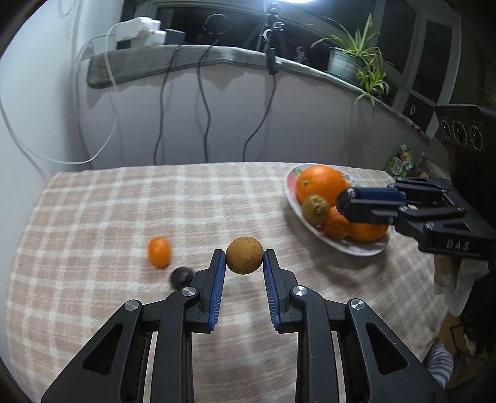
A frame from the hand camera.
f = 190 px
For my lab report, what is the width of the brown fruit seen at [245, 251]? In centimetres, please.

2.4 cm

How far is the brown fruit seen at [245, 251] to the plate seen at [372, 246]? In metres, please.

0.183 m

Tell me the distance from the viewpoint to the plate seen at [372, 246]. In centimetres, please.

19.9 cm

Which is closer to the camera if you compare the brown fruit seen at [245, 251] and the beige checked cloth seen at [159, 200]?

the brown fruit

